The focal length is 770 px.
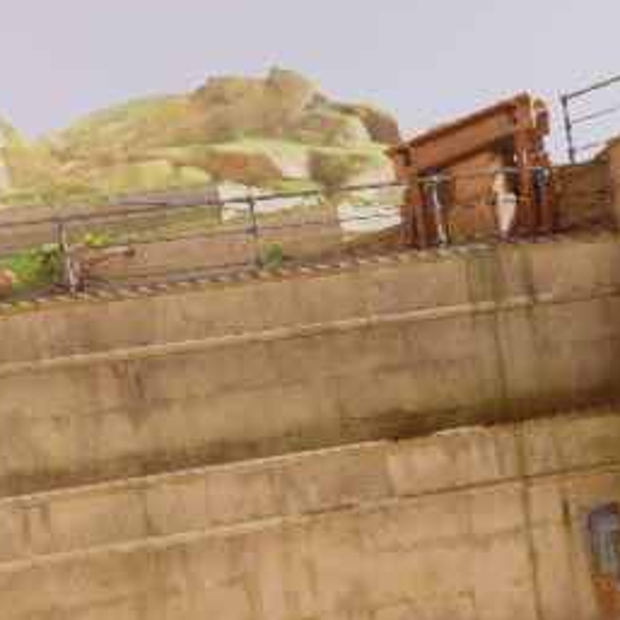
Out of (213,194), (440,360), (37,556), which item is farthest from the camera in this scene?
(213,194)

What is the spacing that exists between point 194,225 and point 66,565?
9.39 meters

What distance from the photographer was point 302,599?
838 cm

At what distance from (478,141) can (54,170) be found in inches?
886

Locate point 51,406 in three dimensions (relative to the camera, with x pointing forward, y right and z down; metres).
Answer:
(8.73, -2.85, 1.13)

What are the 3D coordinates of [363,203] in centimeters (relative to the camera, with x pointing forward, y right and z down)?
(1619, 110, -196)

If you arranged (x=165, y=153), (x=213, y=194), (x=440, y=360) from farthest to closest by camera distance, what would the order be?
(x=165, y=153)
(x=213, y=194)
(x=440, y=360)

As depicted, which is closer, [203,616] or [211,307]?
[203,616]

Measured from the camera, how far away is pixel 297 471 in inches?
340

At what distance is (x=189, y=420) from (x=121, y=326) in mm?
1279

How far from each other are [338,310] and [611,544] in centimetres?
419

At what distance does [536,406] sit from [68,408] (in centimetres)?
546

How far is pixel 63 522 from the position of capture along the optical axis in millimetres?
8332

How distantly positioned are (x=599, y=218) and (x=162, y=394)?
6.12m

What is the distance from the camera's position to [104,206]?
1857 cm

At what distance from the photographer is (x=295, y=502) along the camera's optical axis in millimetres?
8571

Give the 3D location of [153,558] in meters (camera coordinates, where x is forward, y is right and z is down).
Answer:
(8.33, -1.75, 2.78)

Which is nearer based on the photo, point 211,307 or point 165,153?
point 211,307

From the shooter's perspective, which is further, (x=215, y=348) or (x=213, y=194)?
(x=213, y=194)

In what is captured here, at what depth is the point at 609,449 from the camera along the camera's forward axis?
8.98m

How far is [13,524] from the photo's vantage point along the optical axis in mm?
8285

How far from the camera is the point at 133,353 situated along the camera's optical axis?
28.8 feet

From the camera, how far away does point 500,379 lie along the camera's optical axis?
9219 mm
